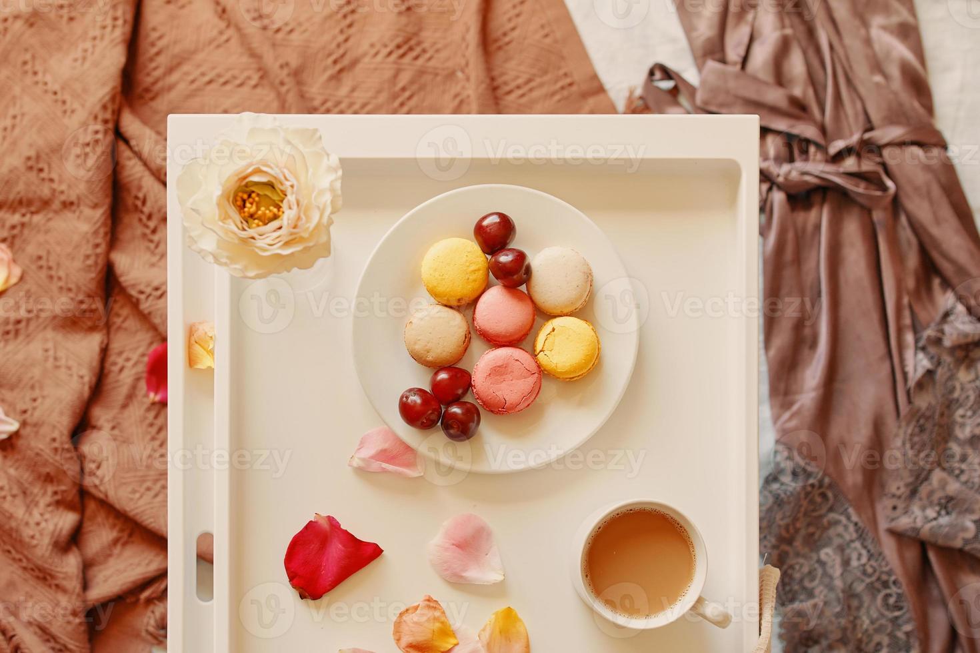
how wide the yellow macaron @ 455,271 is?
Roughly 4.7 cm.

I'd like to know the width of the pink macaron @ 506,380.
Roughly 4.8 cm.

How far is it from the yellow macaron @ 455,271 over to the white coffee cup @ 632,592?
Roughly 24.8 cm.

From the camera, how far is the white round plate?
Roughly 72.6 cm.

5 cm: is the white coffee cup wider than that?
Yes.

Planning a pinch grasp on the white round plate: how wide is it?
Roughly 20.0 cm.

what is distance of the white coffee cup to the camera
Roughly 70.6 cm.

